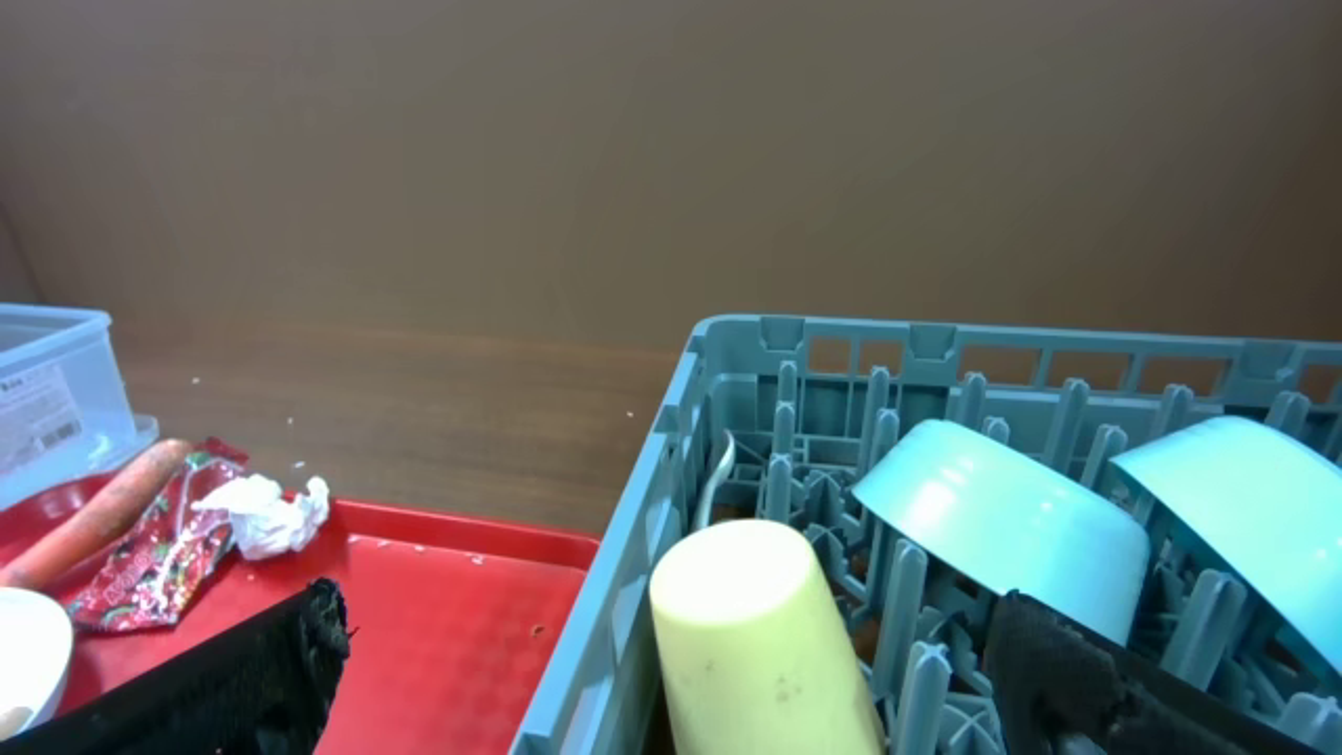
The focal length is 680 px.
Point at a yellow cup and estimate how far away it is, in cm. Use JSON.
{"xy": [762, 674], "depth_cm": 20.6}
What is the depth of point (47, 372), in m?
0.44
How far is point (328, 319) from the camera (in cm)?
75.8
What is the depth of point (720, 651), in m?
0.21
